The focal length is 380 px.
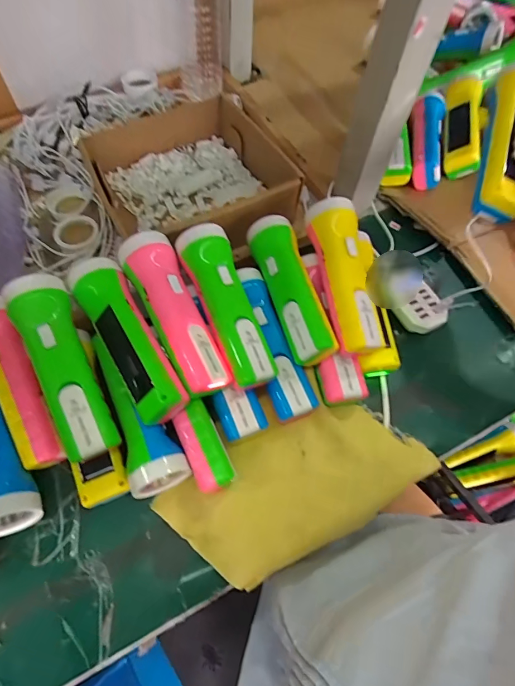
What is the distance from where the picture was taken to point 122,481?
1.037 feet

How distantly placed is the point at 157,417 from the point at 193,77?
56.7cm

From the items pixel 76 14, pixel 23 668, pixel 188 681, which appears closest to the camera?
pixel 23 668

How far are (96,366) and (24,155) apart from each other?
0.366 metres

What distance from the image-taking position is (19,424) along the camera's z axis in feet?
1.025

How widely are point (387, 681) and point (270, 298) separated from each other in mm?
305

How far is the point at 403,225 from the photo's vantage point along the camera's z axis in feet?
1.706

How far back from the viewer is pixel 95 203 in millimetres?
477

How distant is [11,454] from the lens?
31.1 cm

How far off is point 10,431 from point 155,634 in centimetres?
20.8

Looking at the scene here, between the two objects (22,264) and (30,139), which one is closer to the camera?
(22,264)

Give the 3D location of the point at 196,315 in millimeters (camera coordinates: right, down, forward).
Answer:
(-57, -25, 354)

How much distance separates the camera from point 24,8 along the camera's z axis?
0.526m

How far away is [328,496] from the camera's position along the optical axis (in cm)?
35.0

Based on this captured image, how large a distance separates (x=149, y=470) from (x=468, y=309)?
1.310ft

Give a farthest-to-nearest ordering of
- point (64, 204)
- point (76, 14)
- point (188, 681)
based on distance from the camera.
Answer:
1. point (76, 14)
2. point (64, 204)
3. point (188, 681)

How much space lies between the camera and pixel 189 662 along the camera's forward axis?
1.293 feet

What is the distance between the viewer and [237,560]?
324 mm

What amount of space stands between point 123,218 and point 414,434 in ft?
1.383

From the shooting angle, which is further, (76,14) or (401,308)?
(76,14)

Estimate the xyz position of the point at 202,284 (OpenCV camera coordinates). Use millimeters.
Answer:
(-53, -55, 362)

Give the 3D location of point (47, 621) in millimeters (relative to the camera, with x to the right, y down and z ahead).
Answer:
(-169, 224, 288)

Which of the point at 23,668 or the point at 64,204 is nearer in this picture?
the point at 23,668
